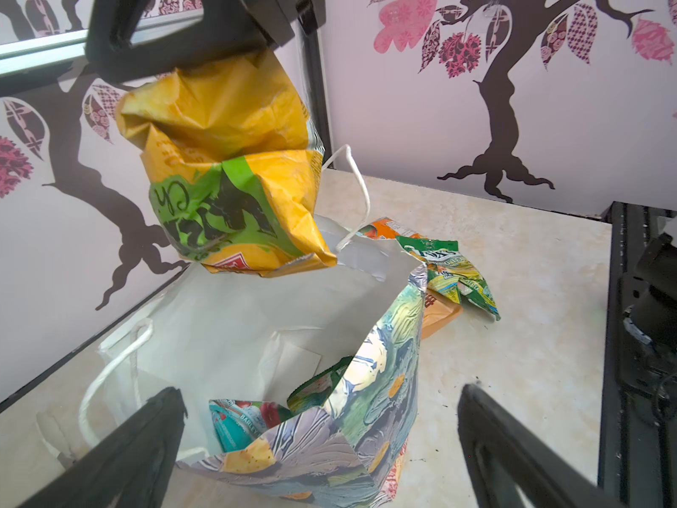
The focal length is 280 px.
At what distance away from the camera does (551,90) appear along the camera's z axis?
566 millimetres

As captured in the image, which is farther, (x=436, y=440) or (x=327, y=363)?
(x=327, y=363)

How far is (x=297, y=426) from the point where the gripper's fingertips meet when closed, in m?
0.063

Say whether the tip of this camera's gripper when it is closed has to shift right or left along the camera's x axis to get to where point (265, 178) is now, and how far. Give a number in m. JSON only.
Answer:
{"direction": "left", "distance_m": 0.025}

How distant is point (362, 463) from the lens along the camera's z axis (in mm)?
204

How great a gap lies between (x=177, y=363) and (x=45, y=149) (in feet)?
1.423

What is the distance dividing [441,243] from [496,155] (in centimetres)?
29.0

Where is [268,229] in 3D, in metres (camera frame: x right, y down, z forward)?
(-0.035, -0.012, 0.136)

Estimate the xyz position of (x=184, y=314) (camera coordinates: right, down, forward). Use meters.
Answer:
(-0.151, 0.055, 0.268)

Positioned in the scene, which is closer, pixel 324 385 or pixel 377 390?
pixel 377 390

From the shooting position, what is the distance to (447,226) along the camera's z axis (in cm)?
62.7

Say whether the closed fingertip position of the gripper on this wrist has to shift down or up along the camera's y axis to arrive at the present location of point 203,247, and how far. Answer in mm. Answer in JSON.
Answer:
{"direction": "up", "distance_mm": 50}

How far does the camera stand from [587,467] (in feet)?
1.054

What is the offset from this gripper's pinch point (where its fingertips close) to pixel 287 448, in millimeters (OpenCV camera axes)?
(-18, 45, 50)

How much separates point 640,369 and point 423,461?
28.6cm

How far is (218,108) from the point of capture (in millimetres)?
123

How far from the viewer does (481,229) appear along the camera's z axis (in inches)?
23.89

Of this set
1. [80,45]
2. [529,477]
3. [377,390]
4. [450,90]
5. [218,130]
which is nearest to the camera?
[529,477]

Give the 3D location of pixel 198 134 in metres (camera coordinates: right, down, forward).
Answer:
(-0.066, -0.052, 0.125)

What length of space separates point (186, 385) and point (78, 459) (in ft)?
0.834

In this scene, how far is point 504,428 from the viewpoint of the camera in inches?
3.08

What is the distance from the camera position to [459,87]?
25.33 inches

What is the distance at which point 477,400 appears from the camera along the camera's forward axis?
9.0 cm

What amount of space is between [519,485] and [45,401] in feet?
2.128

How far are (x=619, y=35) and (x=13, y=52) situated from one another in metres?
0.908

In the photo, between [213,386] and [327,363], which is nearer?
[213,386]

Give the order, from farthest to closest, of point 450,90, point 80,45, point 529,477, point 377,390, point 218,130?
1. point 450,90
2. point 80,45
3. point 377,390
4. point 218,130
5. point 529,477
